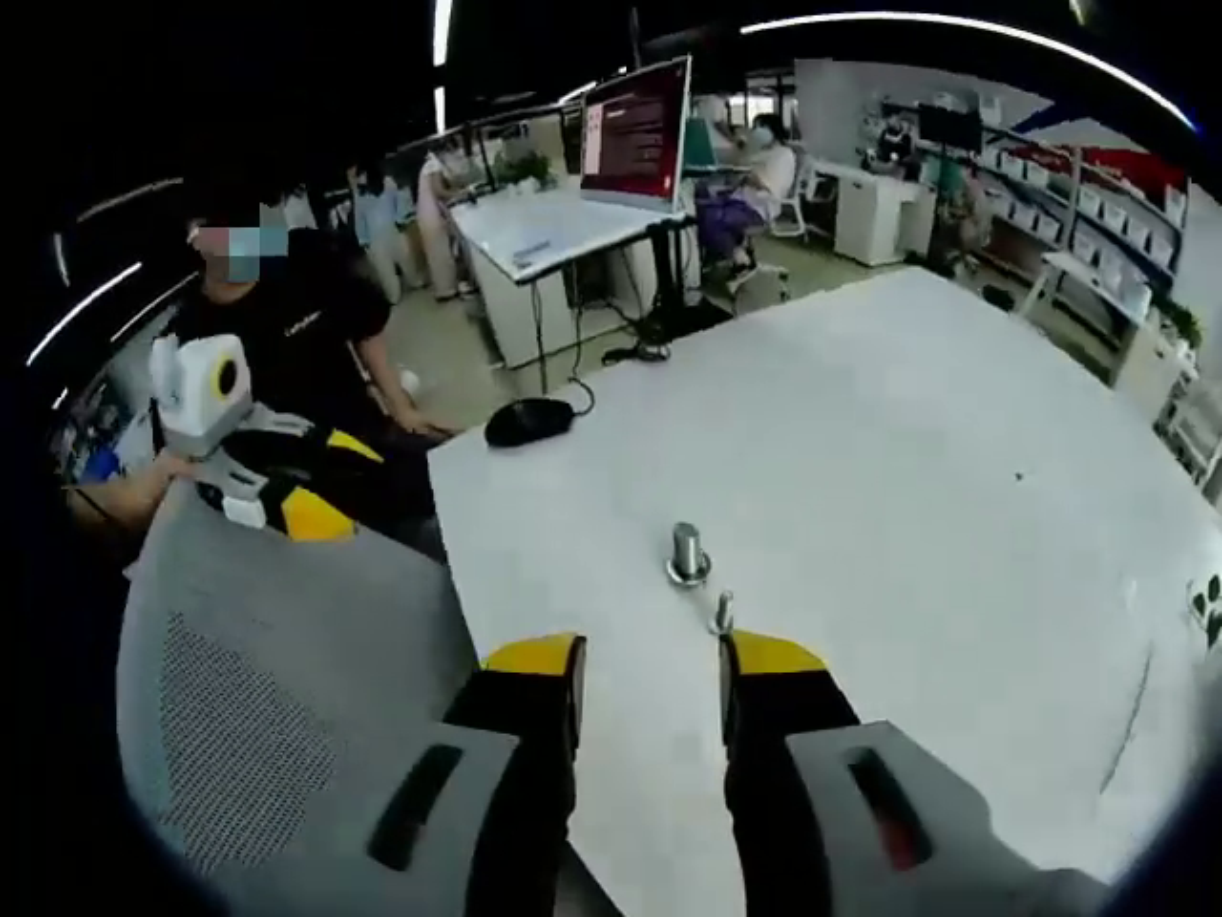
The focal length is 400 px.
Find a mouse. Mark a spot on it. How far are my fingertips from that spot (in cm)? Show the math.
Where the fingertips would meet: pixel (668, 623), depth ~ 12.8 cm
Mouse: pixel (524, 421), depth ~ 46.5 cm
Forward = object depth - fingertip depth = 46.5 - 12.8 = 33.7 cm
Right of the fingertips ~ -14.3 cm
Down from the fingertips ~ -10.1 cm
Total distance = sqrt(forward**2 + right**2 + down**2) = sqrt(33.7**2 + (-14.3)**2 + (-10.1)**2) = 38.0 cm
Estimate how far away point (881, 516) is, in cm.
33.3
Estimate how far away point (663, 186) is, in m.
0.477
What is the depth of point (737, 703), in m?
0.074
